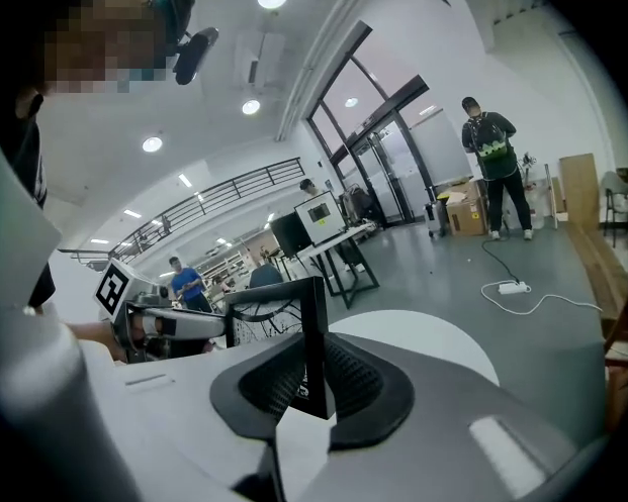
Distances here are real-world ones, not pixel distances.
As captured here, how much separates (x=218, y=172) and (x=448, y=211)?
634.9 cm

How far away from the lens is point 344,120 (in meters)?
3.415

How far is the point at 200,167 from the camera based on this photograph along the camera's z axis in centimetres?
431.6

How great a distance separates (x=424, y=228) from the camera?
2.743 metres

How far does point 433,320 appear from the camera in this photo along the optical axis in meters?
0.307

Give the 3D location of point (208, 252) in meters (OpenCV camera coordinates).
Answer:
(-3.851, 0.014, 4.970)

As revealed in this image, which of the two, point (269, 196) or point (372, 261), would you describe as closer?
point (372, 261)

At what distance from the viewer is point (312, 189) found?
246.0 cm

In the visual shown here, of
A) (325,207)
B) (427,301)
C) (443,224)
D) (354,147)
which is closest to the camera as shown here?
(427,301)

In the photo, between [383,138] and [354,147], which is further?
[354,147]

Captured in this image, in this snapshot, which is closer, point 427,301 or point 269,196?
point 427,301

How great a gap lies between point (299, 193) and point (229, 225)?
2.900 meters

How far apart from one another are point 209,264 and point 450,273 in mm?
6423

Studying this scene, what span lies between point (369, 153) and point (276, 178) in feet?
10.884

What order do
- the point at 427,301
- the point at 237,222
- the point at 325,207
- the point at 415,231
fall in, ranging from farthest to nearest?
the point at 237,222 → the point at 415,231 → the point at 325,207 → the point at 427,301

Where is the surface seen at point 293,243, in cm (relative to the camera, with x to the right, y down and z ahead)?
(-24.5, -8.6, 183.8)

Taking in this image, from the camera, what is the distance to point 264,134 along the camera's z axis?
16.068 ft

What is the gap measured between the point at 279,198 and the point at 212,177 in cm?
251.2

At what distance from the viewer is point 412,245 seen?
2.344 metres

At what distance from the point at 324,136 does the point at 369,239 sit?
3.645 meters

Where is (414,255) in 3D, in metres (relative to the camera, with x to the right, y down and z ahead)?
(1.477, 0.051, 2.030)

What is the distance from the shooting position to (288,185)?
523.1 centimetres

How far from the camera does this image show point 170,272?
15.857 feet
